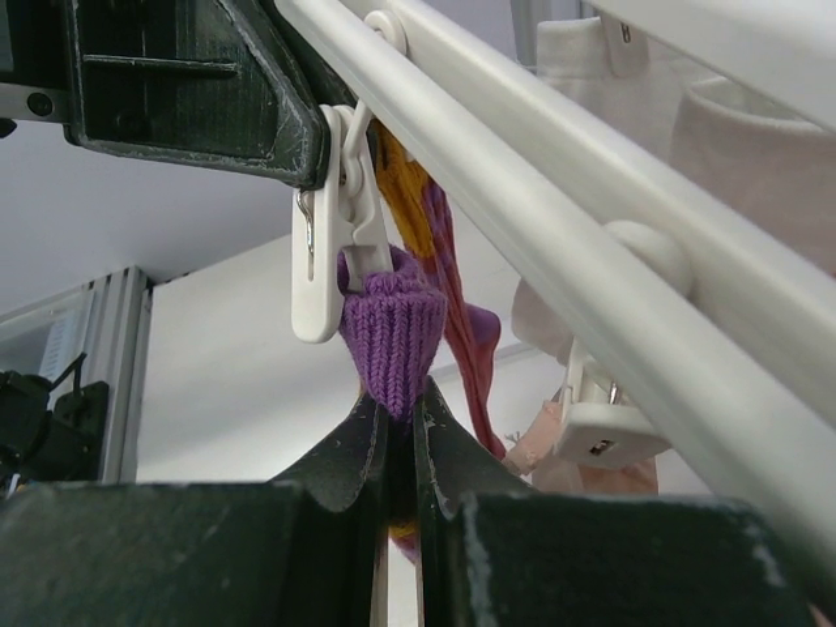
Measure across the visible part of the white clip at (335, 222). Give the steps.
Physical size ~ 2.1 cm
Edge pixels: (293, 222), (383, 222)
Size in the image = 383 - 293 = 90 px
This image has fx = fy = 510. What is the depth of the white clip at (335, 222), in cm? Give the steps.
Depth = focal length * physical size / size in the image = 510 * 2.1 / 90 = 11.9 cm
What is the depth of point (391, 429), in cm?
10.6
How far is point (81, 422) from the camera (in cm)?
59.9
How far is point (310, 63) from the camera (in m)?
0.112
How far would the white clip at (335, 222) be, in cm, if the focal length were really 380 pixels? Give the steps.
Depth = focal length * physical size / size in the image = 380 * 2.1 / 90 = 8.9 cm
